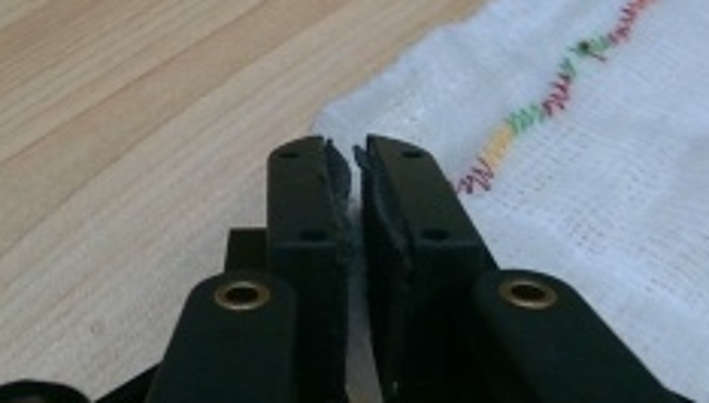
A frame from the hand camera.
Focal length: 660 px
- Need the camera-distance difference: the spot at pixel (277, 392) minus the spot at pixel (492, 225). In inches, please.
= -2.3
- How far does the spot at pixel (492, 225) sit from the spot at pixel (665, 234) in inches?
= 1.2
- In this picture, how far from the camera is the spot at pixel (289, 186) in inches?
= 3.7
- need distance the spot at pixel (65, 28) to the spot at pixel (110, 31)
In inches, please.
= 0.4
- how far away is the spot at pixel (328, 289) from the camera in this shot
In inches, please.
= 3.3
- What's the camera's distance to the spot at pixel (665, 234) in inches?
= 4.7
